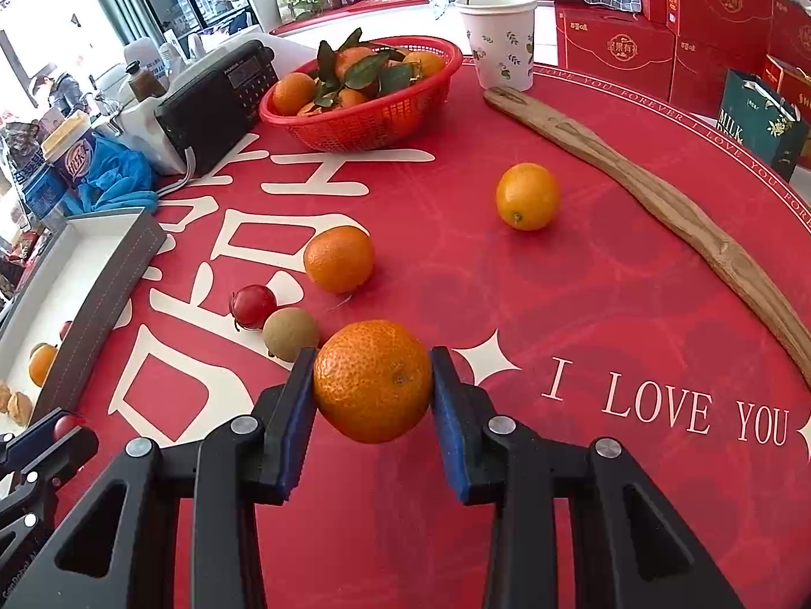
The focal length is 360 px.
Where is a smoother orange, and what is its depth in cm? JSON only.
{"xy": [371, 375], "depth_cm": 9.4}
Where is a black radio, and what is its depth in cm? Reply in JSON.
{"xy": [213, 109], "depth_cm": 30.9}
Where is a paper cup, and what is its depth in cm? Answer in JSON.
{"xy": [497, 20], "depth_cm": 21.9}
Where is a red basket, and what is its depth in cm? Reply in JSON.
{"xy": [377, 123], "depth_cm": 22.6}
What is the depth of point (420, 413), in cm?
9.8
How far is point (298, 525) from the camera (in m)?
0.115
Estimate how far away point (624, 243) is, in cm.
15.4
